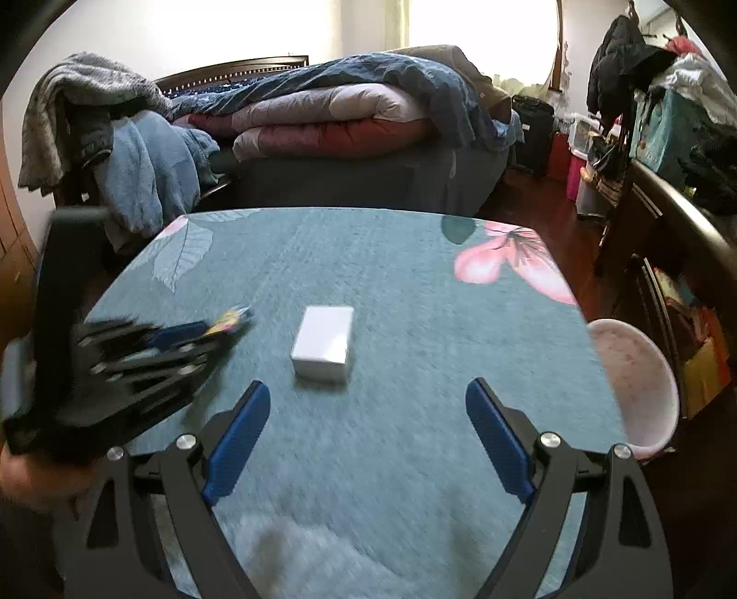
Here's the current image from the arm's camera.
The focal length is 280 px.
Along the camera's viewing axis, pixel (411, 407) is 170 mm out.
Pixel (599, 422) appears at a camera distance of 144 mm.
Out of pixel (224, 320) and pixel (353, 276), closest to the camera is pixel (224, 320).
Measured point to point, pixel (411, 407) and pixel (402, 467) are 41 mm apart.
